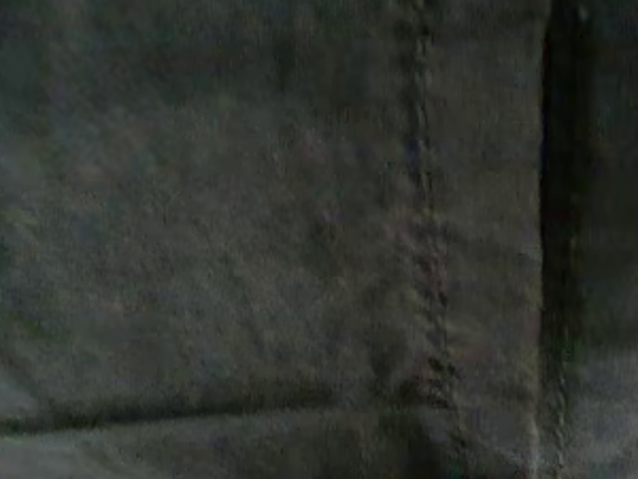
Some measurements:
Based on this photo, what's the distance between the spot at (424, 47) and the spot at (124, 164) (millimetres)? Tell me briefly.
=> Looks like 39 millimetres.
Let me know the depth of the spot at (343, 452). (Unit: millimetres) Tell me briefly.
=> Estimated at 94 millimetres.
Find the distance between the spot at (124, 164) and the camera. (Unit: millimetres) Tell me briefly.
=> Depth: 87 millimetres.
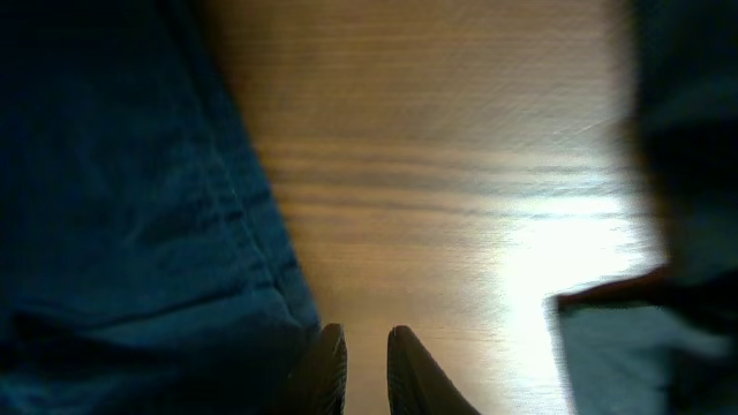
Based on this photo, what's the distance between the spot at (348, 370) and the spot at (379, 44) (millimetres)? Tell me briefly.
=> Looks like 172 millimetres.
Let me know the depth of the spot at (348, 370). (Unit: millimetres) Tell me briefly.
=> Estimated at 213 millimetres.
Find the distance between the spot at (503, 82) and the camera. (Unit: millimetres) Tell me briefly.
=> Depth: 128 millimetres.
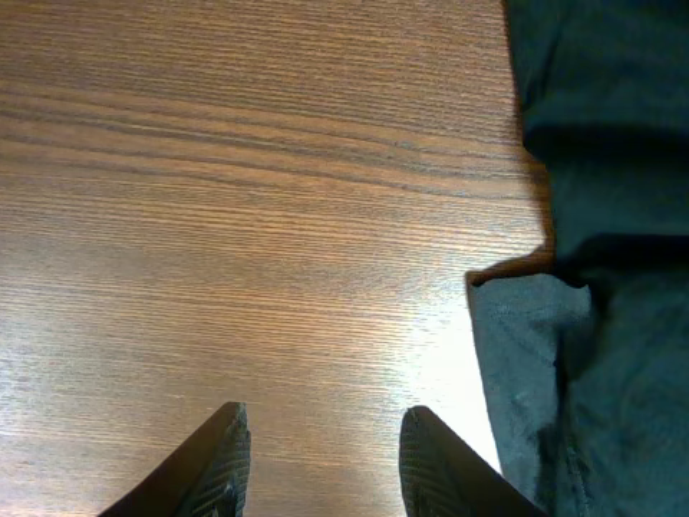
Based on this photo, what's the distance between the spot at (652, 239) and the spot at (538, 266) (millimetres)? Tell me briefly.
=> Looks like 53 millimetres.
Let me know the depth of the spot at (538, 266). (Unit: millimetres) Tell me briefly.
=> Estimated at 257 millimetres.
Find the distance between the spot at (432, 328) and the camera. (Unit: millimetres) Tell me briefly.
=> Depth: 267 millimetres.
